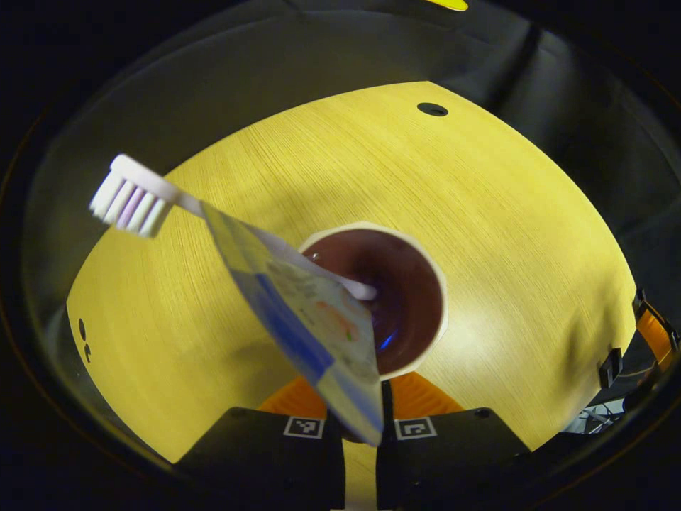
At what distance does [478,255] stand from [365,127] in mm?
244

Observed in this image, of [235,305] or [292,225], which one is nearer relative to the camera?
[235,305]

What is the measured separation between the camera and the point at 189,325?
0.193 metres

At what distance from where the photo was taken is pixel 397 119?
27.9cm

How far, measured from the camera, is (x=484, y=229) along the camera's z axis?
0.210 meters

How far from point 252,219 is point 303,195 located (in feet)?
0.204

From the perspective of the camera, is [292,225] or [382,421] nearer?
[382,421]

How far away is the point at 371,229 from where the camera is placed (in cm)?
9.8

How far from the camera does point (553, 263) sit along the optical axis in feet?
0.617

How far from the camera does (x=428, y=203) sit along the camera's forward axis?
0.224m

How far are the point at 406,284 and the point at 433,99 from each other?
432 mm

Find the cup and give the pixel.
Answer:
(399, 333)

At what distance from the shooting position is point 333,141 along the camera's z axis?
26.4 centimetres

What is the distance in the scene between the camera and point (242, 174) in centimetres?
25.3

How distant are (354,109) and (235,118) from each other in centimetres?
18.4

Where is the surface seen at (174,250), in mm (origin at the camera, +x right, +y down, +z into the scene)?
(-205, -8, 224)

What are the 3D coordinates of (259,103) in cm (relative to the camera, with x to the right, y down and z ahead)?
(-12.6, -25.2, 24.8)

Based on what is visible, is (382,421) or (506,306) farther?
(506,306)
